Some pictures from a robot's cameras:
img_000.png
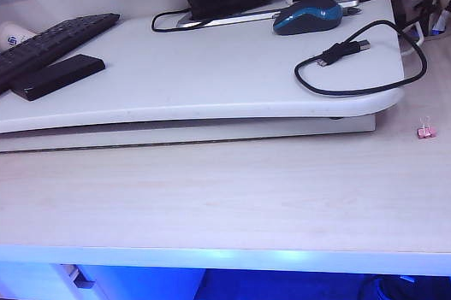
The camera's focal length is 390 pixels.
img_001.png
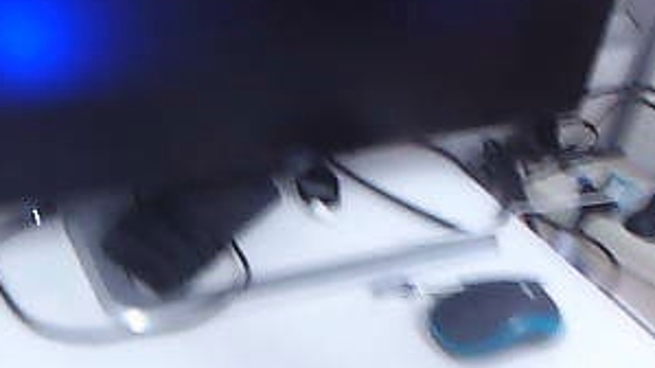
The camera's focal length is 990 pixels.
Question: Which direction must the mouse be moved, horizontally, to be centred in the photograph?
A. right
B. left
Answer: B.

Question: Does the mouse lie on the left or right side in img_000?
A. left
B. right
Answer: B.

